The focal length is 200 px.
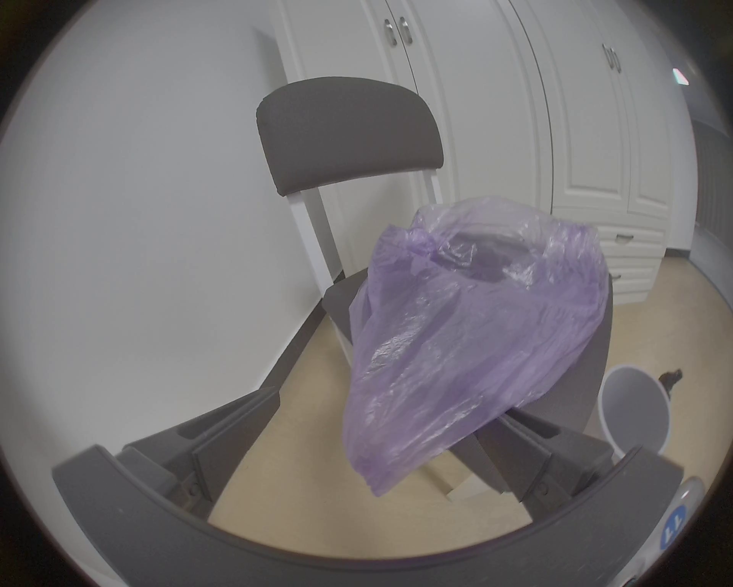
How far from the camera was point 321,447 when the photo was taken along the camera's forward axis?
1.574 feet

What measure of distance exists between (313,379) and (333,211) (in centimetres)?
63.7

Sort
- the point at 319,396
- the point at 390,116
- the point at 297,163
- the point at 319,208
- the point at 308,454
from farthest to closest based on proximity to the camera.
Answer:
the point at 319,208
the point at 319,396
the point at 308,454
the point at 390,116
the point at 297,163

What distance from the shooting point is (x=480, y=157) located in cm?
46.8

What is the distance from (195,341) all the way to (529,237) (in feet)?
2.430

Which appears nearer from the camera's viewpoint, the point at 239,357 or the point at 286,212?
the point at 239,357

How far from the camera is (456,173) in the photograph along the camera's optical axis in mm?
517

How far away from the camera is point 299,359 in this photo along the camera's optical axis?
816 mm

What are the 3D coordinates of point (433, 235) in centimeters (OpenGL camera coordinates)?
(9.7, 8.5, -26.9)

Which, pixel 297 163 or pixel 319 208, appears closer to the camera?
pixel 297 163

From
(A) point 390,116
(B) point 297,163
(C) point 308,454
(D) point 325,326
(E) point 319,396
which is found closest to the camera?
(B) point 297,163

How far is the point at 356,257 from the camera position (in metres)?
0.780

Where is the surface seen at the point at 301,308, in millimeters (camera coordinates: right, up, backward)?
(-298, -65, -881)

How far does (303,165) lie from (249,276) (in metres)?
0.487

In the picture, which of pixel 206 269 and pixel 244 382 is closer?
pixel 206 269

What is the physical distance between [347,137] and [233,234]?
1.601 feet

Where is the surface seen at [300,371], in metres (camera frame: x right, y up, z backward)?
(-0.271, -0.315, -0.757)

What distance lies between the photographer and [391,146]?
321mm

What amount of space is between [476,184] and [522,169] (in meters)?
0.161

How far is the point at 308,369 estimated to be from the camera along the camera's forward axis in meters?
0.760

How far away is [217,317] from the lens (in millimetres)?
499

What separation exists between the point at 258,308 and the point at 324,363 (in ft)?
1.107

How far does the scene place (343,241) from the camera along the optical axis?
75.3 cm
